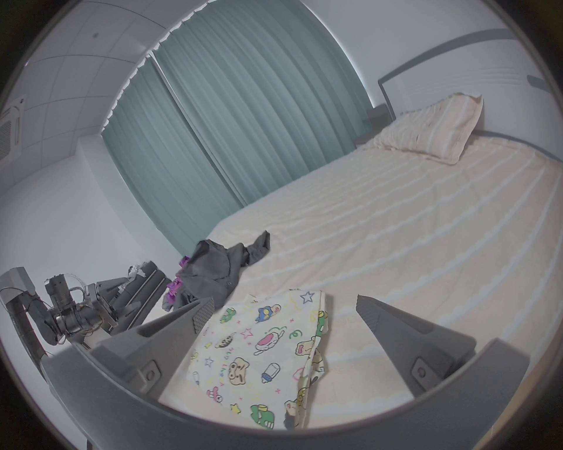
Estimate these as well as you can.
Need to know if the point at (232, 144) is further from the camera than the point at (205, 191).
No.
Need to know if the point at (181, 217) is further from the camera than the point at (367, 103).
Yes.
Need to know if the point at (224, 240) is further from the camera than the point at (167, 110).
No.
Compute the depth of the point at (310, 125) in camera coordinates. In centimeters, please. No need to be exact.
131
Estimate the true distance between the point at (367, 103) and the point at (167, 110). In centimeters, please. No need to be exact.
222
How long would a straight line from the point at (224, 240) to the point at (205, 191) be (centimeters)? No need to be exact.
110
